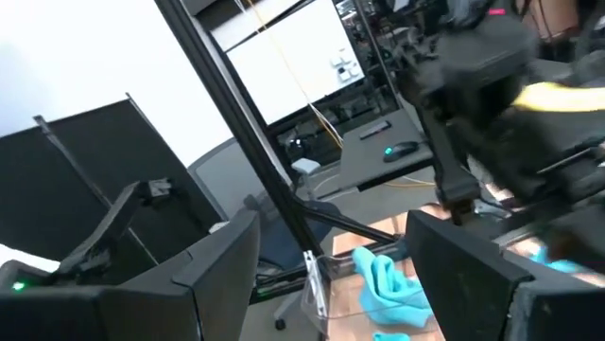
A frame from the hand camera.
Input: The surface at (221, 215) is how far from the surface at (494, 132)? Roughly is fine. Use a full sentence.
Output: Taking depth into account, the surface at (494, 132) and the surface at (221, 215) are 1.8 m apart.
Input: Is it the surface at (494, 132) or the surface at (221, 215) that's farther from the camera? Use a full sentence.
Output: Comparing the surface at (494, 132) with the surface at (221, 215), the object at greater depth is the surface at (221, 215).
Input: Range to the surface at (429, 238)? Roughly is fine. Use a full sentence.
Output: The distance between the lens and the surface at (429, 238) is 0.1 m.
Input: Determine whether the surface at (531, 78) or the surface at (96, 170) is closer to the camera. Use a full sentence.
Output: Between the surface at (531, 78) and the surface at (96, 170), the one that comes first in depth is the surface at (531, 78).
Input: What is the depth value of the surface at (275, 76)? Roughly is fine. Use a full sentence.
Output: Along the camera's viewing axis, the surface at (275, 76) is 3.5 m out.
Input: need distance the surface at (275, 76) to the surface at (429, 238)
Roughly is fine. Use a full sentence.
Output: The surface at (275, 76) and the surface at (429, 238) sit about 3.6 m from each other.
Input: Checking: how far is the surface at (146, 25) from my camera right now? Roughly is fine. Use a full sentence.
Output: Looking through the camera, the surface at (146, 25) is about 2.9 m away.
Input: What's the 3D distance the surface at (146, 25) to the surface at (531, 78)? Roughly is fine. Use a full sentence.
Output: The surface at (146, 25) and the surface at (531, 78) sit about 3.5 m from each other.
